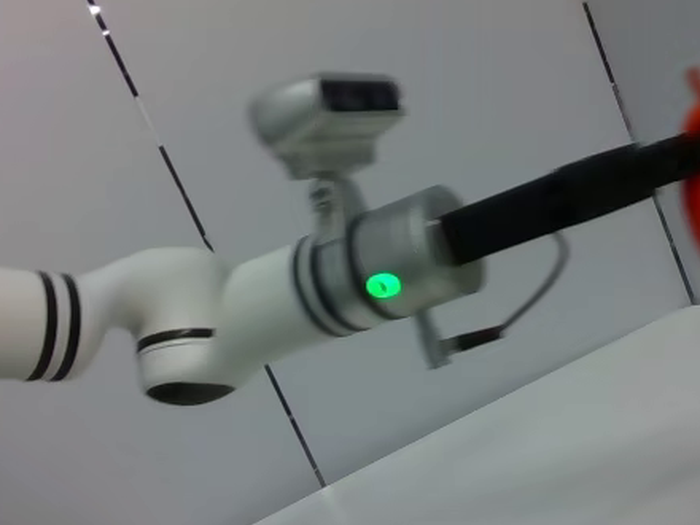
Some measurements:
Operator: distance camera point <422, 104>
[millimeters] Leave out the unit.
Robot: 883
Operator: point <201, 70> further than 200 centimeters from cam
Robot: No
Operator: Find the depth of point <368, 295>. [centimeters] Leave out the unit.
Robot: 48.0
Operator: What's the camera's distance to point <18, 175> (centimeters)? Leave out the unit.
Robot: 82.8
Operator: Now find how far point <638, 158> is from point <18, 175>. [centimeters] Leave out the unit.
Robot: 57.4
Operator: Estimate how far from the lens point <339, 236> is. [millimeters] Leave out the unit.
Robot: 491
